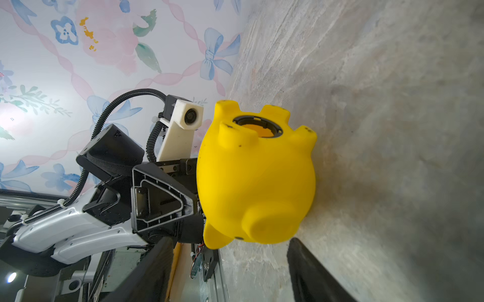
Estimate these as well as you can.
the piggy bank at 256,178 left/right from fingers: Right 0.5 inches.
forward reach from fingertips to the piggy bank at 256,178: 0.8 inches.
